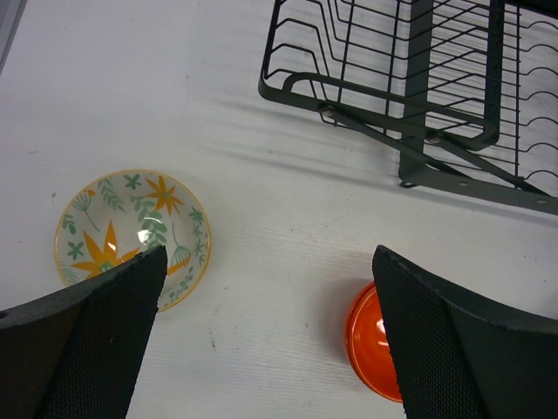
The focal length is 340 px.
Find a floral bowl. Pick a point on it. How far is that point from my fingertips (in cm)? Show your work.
Where the fingertips would meet: at (265, 268), depth ≈ 14.8 cm
Floral bowl: at (131, 211), depth ≈ 31.7 cm
Forward = object depth - fingertip depth = 31.7 - 14.8 = 16.9 cm
Right of the fingertips ≈ -13.6 cm
Down from the fingertips ≈ -2.5 cm
Total distance = sqrt(forward^2 + right^2 + down^2) = sqrt(16.9^2 + (-13.6)^2 + (-2.5)^2) = 21.8 cm
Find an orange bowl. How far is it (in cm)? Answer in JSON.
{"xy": [367, 348], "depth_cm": 32.6}
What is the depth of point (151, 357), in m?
0.325
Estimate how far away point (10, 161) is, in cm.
32.8
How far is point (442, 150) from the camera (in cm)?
36.9
